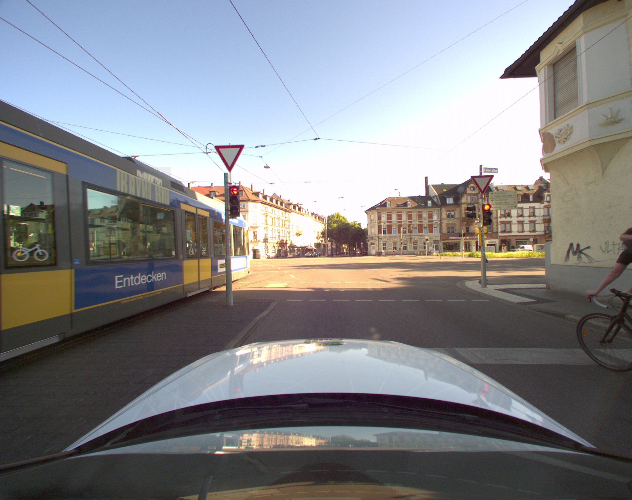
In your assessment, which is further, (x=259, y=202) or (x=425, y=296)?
(x=259, y=202)

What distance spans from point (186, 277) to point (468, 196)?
64865mm

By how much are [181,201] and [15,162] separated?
333 centimetres

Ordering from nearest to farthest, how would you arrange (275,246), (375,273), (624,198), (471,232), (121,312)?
(121,312), (624,198), (375,273), (471,232), (275,246)

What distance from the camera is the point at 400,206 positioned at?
5758cm

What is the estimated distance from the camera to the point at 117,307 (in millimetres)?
4076

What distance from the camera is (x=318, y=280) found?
37.3 feet

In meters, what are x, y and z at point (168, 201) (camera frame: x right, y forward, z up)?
(-3.58, 5.58, 1.09)

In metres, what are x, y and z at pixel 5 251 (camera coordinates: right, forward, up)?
(-3.52, 2.64, -0.03)

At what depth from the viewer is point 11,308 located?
2708 millimetres

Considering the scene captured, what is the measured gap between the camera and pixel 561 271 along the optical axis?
23.7 ft

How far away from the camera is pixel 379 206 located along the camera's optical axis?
57.9m

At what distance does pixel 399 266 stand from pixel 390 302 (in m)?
13.4

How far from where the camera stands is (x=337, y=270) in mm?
16171

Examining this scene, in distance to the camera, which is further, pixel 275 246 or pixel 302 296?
pixel 275 246

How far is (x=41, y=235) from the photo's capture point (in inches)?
119

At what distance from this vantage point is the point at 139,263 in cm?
463

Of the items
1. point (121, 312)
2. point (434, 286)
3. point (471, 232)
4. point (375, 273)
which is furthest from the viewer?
point (471, 232)

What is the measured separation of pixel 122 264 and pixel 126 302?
688 mm

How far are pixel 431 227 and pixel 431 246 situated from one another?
4.67m

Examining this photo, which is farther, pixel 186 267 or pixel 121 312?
pixel 186 267

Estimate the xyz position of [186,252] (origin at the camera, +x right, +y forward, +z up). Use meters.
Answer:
(-3.51, 6.21, -0.09)

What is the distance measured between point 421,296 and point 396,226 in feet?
173
